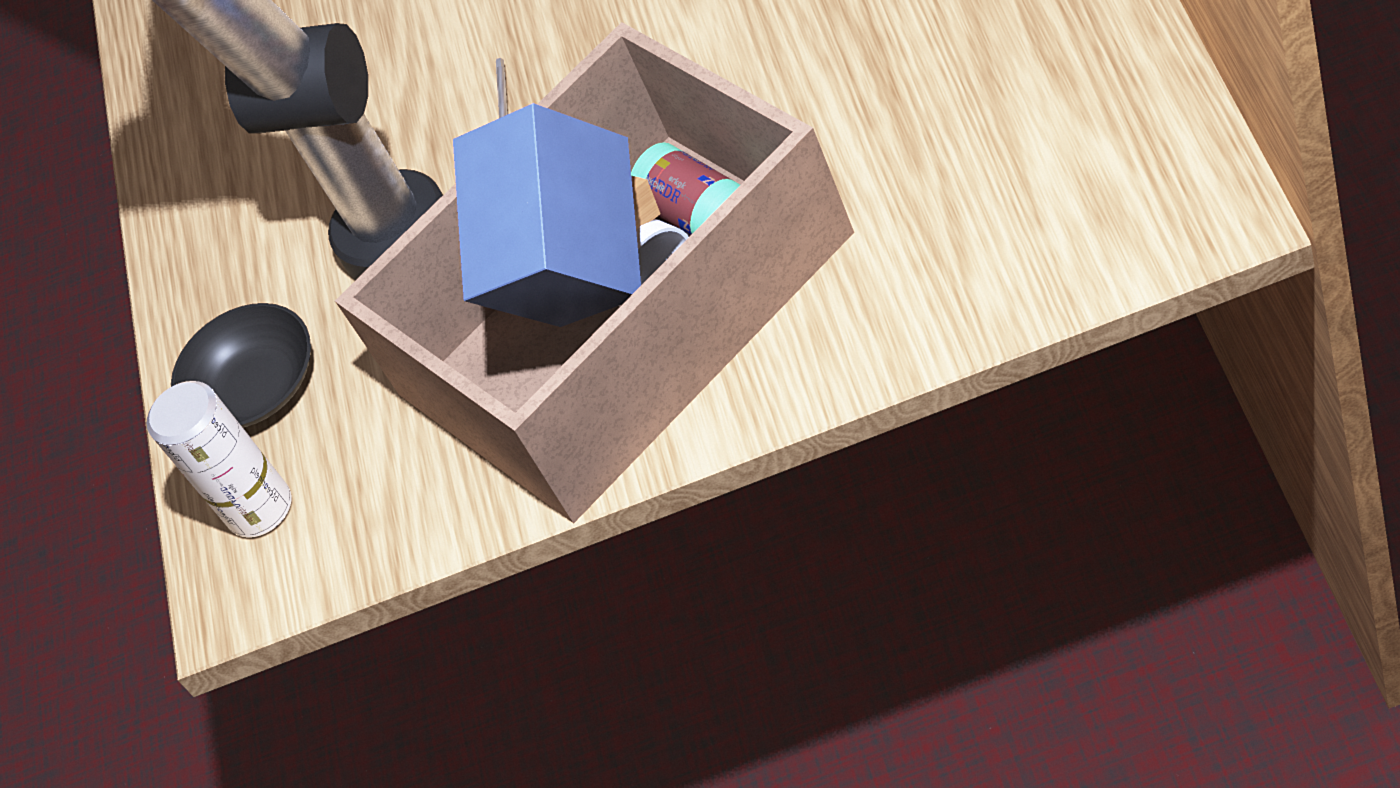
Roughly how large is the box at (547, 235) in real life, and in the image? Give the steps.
True size ≈ 15.9 cm
Edge pixels: (539, 105), (554, 325)
Size in pixels = √((554 - 539)² + (325 - 105)²) = 221 px
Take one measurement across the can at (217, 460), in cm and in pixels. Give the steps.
True size ≈ 5.2 cm
Edge pixels: (191, 483), (248, 435)
Size in pixels = √((248 - 191)² + (483 - 435)²) = 75 px
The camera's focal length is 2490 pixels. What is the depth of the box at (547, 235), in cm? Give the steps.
Depth = focal length · true size / size in pixels = 2490 · 15.9 / 221 = 179.1 cm
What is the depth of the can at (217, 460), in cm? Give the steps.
Depth = focal length · true size / size in pixels = 2490 · 5.2 / 75 = 172.6 cm
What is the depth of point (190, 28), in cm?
167.2
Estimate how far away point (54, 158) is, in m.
3.165
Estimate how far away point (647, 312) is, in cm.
169.7
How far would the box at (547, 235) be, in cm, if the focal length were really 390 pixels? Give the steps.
Depth = focal length · true size / size in pixels = 390 · 15.9 / 221 = 28.1 cm
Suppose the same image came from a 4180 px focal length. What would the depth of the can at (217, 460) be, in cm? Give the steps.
Depth = focal length · true size / size in pixels = 4180 · 5.2 / 75 = 289.8 cm
